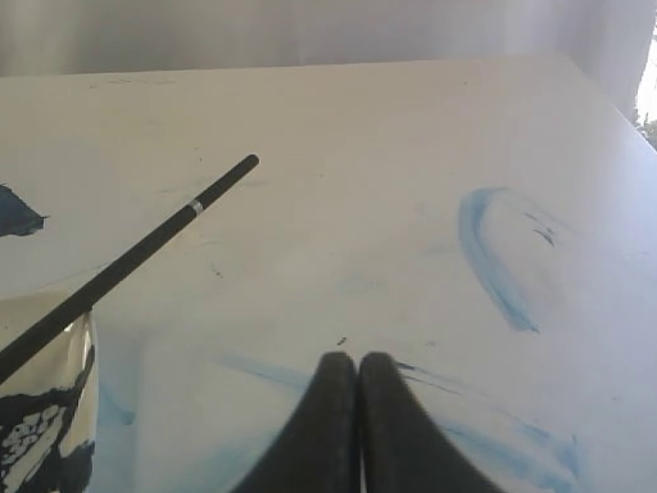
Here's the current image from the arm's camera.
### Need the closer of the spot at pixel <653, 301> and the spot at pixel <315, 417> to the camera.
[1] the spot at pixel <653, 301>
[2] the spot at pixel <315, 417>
[2] the spot at pixel <315, 417>

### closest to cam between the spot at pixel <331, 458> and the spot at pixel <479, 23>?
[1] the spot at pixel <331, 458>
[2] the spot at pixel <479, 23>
[1] the spot at pixel <331, 458>

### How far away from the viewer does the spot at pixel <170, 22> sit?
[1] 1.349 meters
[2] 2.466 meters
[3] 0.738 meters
[3] 0.738 meters

